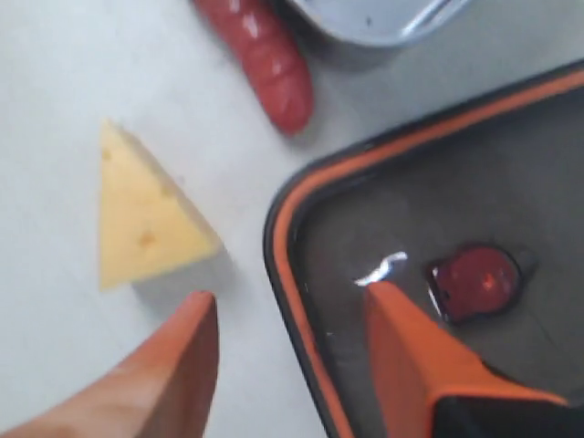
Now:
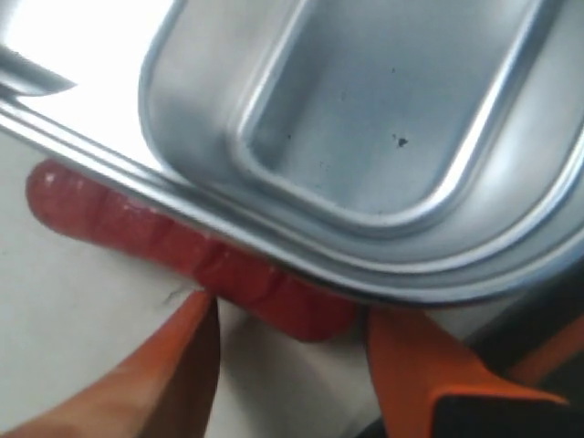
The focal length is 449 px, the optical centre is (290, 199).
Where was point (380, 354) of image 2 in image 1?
on the gripper
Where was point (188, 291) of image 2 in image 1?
[236, 76]
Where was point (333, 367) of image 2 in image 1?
[305, 138]
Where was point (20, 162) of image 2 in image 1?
out of view
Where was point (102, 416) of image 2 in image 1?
on the gripper
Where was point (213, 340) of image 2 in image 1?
on the gripper
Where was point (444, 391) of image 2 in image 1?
on the gripper
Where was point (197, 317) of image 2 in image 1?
on the gripper
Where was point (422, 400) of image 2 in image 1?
on the gripper
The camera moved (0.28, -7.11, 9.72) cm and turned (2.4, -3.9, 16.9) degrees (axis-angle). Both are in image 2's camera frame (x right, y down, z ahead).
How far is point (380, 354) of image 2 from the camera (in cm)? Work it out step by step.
Match in image 1: it moves with the camera, so can't triangulate
Estimated depth ≈ 10.9 cm
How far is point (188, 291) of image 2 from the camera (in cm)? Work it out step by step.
Match in image 1: (236, 76)
Lens distortion: small
With the camera's turn undone = (236, 76) rotated by (-2.4, 3.9, -16.9) degrees = (237, 113)
Disparity in y = 113 − 291 = -178 px
Pixels from centre = 113 − 199 = -86 px
Depth = (focal length × move down − pixels from centre × move ahead) ÷ disparity = (449 × (-7.11) − (-86) × 9.72) ÷ (-178) = (-3192.39 − (-835.92)) ÷ (-178) = -2356.47 ÷ (-178) = 13.2 cm
